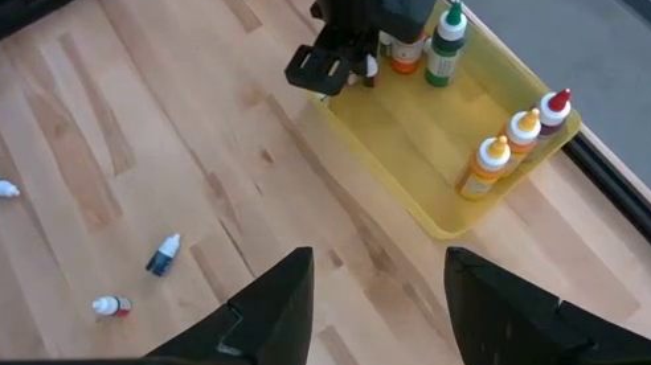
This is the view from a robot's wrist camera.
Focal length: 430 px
The hand-frame displacement from the fingertips to the green-capped bottle is nine centimetres right, five centimetres up and thirty-seven centimetres forward.
Between the white cap at (103, 306) and the red cap at (559, 99), the end-of-arm tool is nearest to the red cap.
Aligning the claw with the green cap at (453, 15) in the gripper frame takes nine centimetres right and seven centimetres up.
Distance from the claw tips to the yellow tray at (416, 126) is estimated at forty-one centimetres.
Along the tool axis, the green cap at (453, 15) sits beyond the tool tip by thirty-six centimetres.
